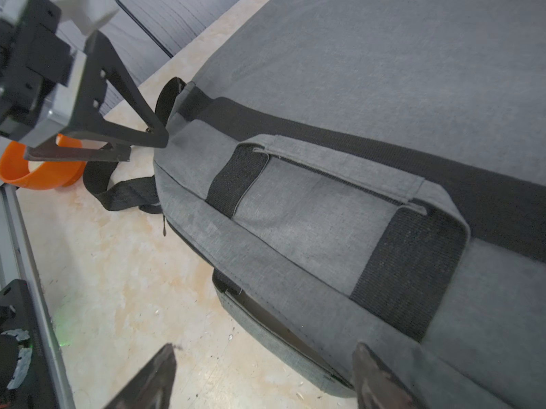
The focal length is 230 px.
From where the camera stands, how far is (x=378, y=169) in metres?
0.141

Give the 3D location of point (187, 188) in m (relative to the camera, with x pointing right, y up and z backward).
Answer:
(-0.074, 0.012, -0.197)

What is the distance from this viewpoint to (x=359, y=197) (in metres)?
0.140

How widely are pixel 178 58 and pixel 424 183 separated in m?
0.449

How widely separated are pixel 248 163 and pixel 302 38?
152mm

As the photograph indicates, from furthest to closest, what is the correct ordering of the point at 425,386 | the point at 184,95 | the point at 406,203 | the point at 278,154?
1. the point at 184,95
2. the point at 278,154
3. the point at 406,203
4. the point at 425,386

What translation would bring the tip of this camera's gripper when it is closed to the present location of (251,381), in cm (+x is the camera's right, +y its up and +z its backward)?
(-1.5, -8.4, -9.3)

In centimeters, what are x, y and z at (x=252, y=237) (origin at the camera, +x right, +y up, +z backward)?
(-1.4, -2.1, -15.5)

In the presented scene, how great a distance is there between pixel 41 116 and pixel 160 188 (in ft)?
0.289

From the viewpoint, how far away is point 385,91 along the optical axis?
0.572 ft

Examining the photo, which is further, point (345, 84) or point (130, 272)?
point (130, 272)

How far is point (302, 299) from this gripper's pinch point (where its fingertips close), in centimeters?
3.8

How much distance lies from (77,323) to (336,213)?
0.304 m

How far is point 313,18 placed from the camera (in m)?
0.250

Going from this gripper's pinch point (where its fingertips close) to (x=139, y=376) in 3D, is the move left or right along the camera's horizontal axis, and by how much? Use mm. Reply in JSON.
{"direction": "left", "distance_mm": 40}

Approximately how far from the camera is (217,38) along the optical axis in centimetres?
41.0

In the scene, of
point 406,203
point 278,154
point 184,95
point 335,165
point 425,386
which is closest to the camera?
point 425,386

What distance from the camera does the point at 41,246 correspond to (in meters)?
0.307

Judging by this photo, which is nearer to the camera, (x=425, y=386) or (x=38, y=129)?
(x=425, y=386)

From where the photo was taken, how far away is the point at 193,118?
0.239 m

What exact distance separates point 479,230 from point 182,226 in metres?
0.185

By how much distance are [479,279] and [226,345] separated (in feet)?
0.616

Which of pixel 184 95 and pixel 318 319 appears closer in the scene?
pixel 318 319

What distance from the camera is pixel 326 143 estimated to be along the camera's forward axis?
0.167 m

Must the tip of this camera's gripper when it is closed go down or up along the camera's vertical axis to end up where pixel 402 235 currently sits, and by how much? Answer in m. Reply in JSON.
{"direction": "up", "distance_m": 0.038}

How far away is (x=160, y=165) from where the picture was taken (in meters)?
0.221

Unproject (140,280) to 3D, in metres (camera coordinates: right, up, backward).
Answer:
(-0.151, -0.080, -0.251)
